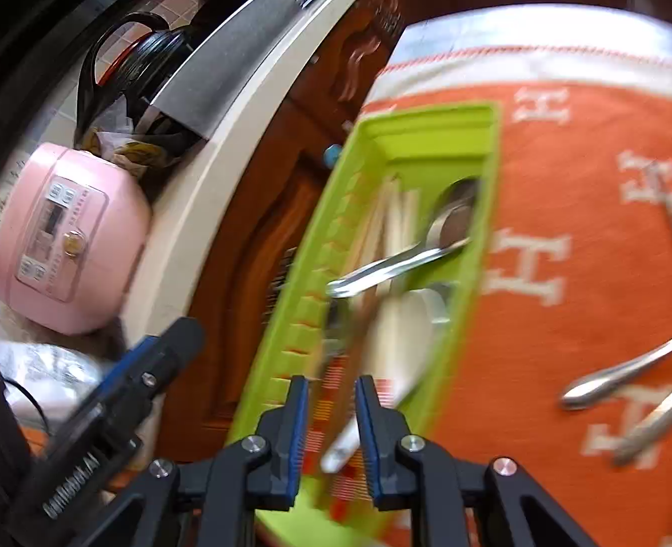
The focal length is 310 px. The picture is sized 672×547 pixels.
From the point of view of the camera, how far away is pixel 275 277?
37.5 centimetres

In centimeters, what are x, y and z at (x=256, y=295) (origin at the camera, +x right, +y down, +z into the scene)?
(-9.6, 2.5, 35.8)

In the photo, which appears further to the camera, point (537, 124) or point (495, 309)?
point (537, 124)

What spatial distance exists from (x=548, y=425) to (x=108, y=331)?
0.445m

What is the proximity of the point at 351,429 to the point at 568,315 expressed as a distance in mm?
145

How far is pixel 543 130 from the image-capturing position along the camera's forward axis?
176 millimetres

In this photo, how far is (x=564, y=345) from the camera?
0.415ft

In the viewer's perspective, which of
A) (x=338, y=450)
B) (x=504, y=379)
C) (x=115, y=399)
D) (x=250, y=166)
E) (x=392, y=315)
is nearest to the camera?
(x=115, y=399)

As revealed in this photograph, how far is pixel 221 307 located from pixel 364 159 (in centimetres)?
21.6

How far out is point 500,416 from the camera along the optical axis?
13.3cm

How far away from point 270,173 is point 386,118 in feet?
0.595

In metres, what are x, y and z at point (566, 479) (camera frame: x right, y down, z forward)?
(0.119, 0.099, 0.095)

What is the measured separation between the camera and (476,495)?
0.058m

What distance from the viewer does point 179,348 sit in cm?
12.1

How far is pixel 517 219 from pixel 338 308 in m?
0.135

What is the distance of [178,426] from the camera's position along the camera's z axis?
0.273 metres

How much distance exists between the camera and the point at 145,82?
0.342 meters

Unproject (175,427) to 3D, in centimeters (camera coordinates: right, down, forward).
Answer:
(-17.7, 16.5, 27.1)

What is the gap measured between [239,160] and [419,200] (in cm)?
19.2

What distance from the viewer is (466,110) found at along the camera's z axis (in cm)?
17.3

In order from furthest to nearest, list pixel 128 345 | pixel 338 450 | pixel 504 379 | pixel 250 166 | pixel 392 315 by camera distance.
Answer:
pixel 250 166
pixel 128 345
pixel 392 315
pixel 338 450
pixel 504 379

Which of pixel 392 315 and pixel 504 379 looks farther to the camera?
pixel 392 315

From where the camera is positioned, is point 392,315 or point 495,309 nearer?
point 495,309
